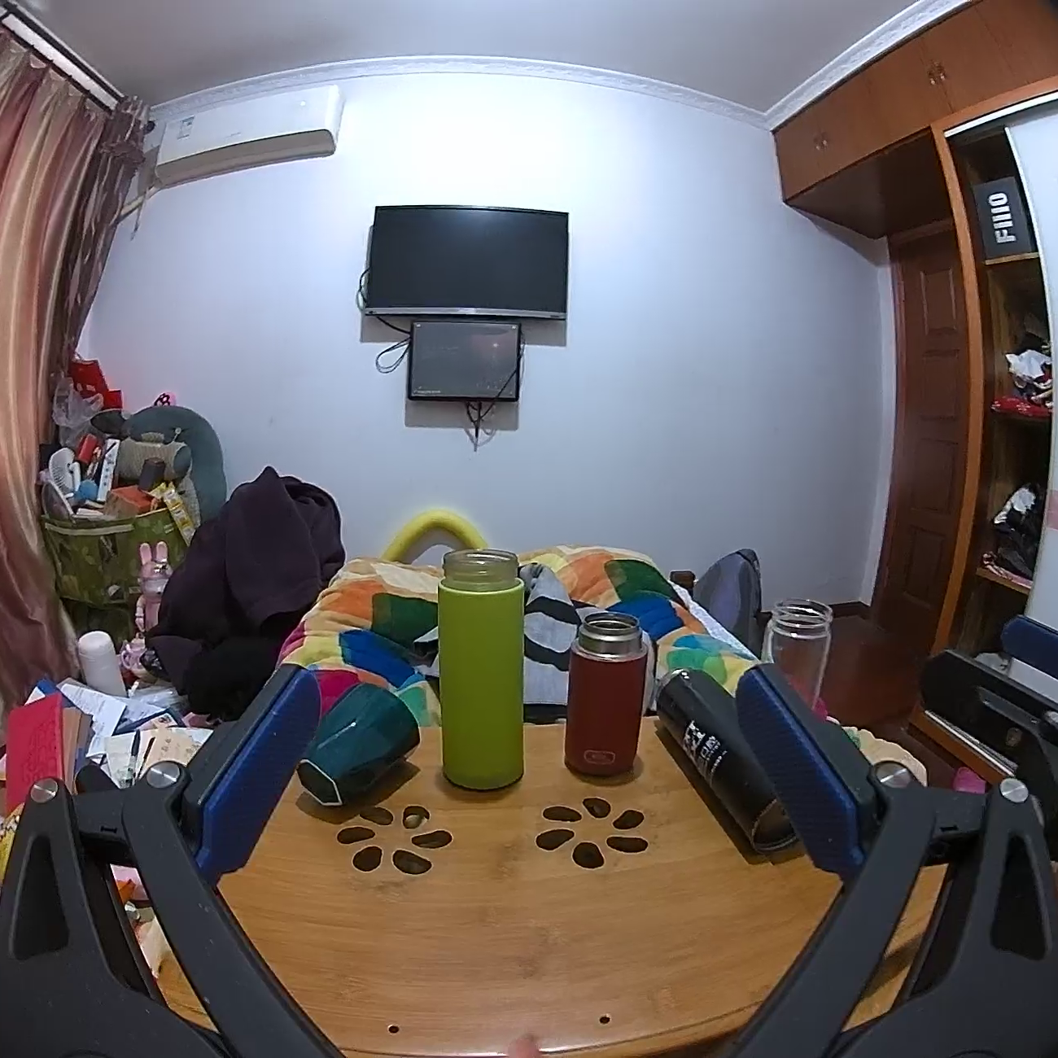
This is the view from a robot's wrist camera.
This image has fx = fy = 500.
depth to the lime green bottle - 33.2 centimetres
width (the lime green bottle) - 6.0 centimetres
